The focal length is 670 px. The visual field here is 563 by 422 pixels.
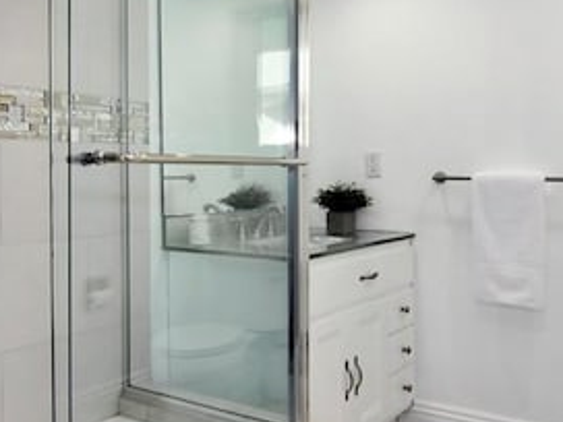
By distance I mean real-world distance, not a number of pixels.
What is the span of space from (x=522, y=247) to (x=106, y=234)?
5.86ft

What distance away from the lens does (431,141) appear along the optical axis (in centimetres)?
283

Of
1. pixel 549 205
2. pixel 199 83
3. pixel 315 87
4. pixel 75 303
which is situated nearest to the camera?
pixel 75 303

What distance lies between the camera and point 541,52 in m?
2.60

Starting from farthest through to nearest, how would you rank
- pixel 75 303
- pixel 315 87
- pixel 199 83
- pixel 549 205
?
pixel 315 87
pixel 549 205
pixel 199 83
pixel 75 303

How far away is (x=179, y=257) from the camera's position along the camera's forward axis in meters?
1.64

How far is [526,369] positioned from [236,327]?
4.70ft

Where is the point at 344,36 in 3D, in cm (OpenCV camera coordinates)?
(28, -80, 300)

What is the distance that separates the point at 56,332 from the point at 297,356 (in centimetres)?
84

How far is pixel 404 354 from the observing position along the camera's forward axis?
9.14ft

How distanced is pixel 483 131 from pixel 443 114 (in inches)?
6.9

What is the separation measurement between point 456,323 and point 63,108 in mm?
1983

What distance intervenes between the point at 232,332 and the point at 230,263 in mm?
180

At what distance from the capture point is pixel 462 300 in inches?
111

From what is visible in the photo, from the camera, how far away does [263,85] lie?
1796 mm

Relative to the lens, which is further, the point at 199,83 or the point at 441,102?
the point at 441,102

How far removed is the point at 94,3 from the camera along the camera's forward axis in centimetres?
125

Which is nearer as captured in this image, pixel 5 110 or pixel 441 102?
pixel 5 110

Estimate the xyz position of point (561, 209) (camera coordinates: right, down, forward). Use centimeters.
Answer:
(106, -1, 261)

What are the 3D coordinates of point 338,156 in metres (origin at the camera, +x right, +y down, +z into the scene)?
(0.25, -0.25, 3.05)

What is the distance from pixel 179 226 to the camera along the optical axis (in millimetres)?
1626

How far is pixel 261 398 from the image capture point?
73.1 inches

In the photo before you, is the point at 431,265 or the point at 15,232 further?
the point at 431,265
